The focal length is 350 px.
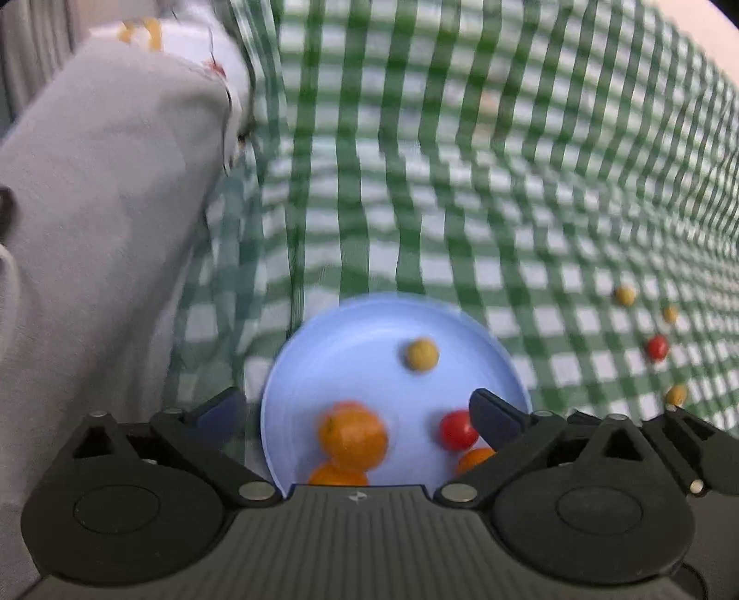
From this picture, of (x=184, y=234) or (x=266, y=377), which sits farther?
(x=184, y=234)

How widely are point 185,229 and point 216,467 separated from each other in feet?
0.823

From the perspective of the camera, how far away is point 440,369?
0.261 meters

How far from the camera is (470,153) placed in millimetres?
456

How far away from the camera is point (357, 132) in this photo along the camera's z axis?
44.7cm

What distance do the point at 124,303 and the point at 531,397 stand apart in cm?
31.6

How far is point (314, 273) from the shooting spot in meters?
0.281

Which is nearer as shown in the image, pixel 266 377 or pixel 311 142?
pixel 266 377

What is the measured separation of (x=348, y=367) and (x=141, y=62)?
0.335m

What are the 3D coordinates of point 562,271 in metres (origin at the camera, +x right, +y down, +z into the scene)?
(0.239, -0.044, 0.355)

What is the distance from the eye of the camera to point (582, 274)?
0.357 m

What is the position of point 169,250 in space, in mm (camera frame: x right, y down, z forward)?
(-149, -45, 237)

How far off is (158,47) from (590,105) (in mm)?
649

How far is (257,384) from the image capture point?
0.715ft

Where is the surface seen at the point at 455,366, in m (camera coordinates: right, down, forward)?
(0.075, 0.046, 0.263)

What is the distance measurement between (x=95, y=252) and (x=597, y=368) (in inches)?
16.82

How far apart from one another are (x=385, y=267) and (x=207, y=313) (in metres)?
0.158

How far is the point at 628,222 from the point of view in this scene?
0.434 m

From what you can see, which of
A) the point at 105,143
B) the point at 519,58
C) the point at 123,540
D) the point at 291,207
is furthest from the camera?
the point at 519,58

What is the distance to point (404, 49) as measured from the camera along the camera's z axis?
14.35 inches

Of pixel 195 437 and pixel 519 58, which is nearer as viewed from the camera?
pixel 195 437

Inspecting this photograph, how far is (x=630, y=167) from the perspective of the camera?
0.471 m

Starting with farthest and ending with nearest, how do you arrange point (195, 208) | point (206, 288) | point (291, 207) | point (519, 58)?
point (519, 58), point (291, 207), point (195, 208), point (206, 288)
